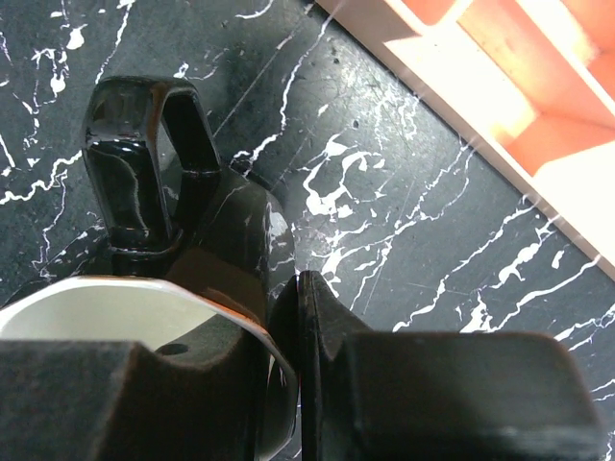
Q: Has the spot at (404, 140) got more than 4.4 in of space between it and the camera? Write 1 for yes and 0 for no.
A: 1
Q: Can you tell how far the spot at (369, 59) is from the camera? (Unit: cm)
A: Approximately 16.9 cm.
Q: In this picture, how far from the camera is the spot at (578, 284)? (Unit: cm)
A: 22.6 cm or so.
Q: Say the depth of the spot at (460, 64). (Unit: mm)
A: Maybe 161 mm.
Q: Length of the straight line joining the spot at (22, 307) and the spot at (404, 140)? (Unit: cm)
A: Roughly 16.3 cm in a straight line.
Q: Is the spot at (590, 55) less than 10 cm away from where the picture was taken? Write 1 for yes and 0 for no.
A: 0
